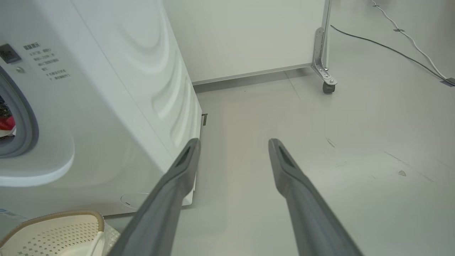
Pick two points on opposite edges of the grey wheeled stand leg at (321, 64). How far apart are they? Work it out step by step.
Real span: about 25.5 cm
Opposite edges: (315, 37), (329, 93)
Span in pixels = sqrt((329 - 315)^2 + (93 - 37)^2) = 58 px
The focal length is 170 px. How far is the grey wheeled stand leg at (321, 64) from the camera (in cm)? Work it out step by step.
Distance = focal length * real span / span in pixels = 170 * 25.5 / 58 = 74.7 cm
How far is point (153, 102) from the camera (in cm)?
36.2
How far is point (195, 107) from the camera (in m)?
0.718
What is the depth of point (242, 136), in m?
0.683
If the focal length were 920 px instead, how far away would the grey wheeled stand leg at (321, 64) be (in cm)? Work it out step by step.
Distance = focal length * real span / span in pixels = 920 * 25.5 / 58 = 404.5 cm
